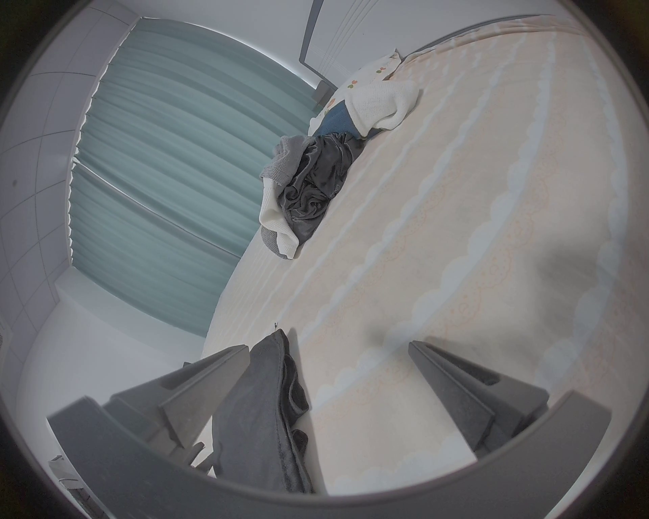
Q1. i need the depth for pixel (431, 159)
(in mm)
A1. ~151 millimetres

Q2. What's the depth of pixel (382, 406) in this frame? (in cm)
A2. ~8.9 centimetres

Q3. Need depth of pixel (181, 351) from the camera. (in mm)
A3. ~1813 millimetres

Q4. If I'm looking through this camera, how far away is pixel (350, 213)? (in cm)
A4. ~24.1 centimetres

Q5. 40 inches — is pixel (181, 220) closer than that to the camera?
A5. no

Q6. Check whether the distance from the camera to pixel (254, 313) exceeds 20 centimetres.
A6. yes

